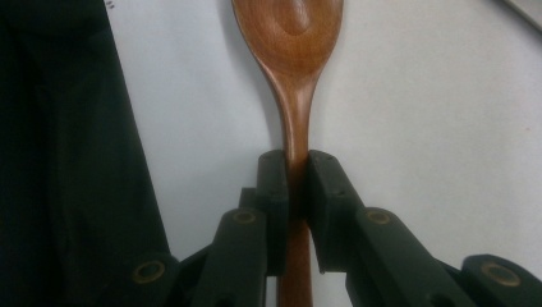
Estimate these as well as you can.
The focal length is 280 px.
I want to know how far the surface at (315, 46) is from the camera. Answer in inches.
approx. 3.3 in

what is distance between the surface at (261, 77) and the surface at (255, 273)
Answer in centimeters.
approx. 7.8 cm

